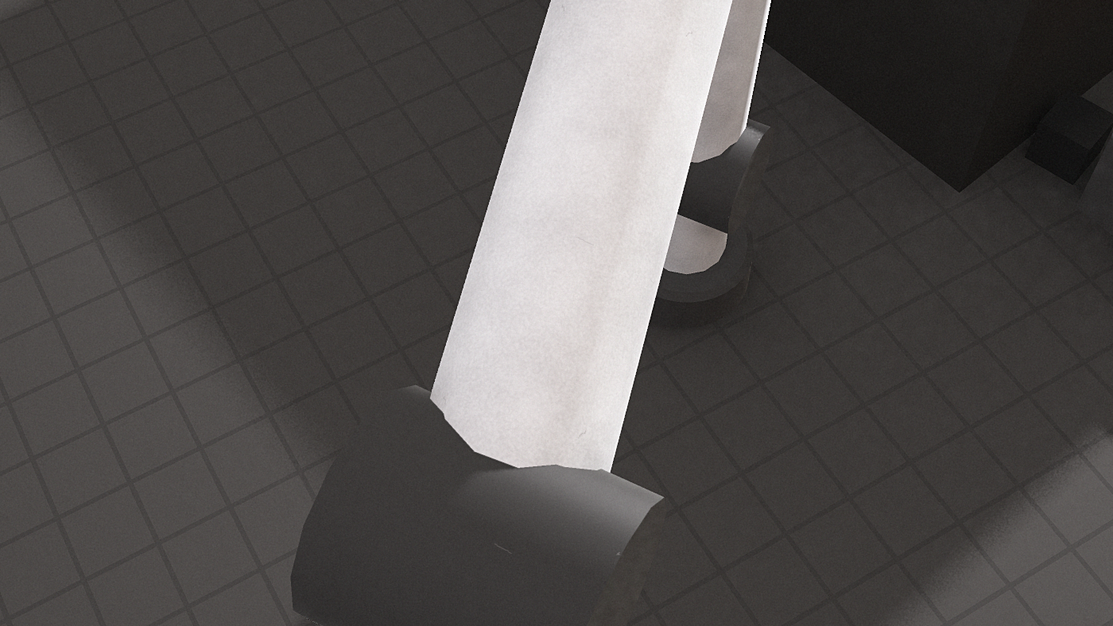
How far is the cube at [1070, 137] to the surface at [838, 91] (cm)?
14.6
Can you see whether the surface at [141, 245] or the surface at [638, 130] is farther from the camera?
surface at [141, 245]
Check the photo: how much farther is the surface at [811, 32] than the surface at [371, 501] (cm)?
58.4
